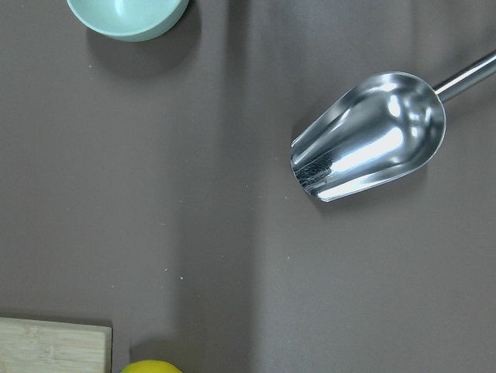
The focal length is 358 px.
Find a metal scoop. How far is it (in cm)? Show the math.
Position in the image: (372, 140)
Edge pixels: (378, 74), (418, 169)
Span in the image = √((418 − 378)² + (169 − 74)²) = 103 px
True span ≈ 9.7 cm
Depth = focal length × true span ÷ span in the image = 358 × 9.7 ÷ 103 = 33.7 cm
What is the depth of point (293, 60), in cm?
38.7
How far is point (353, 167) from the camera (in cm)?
35.1
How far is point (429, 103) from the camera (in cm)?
33.2
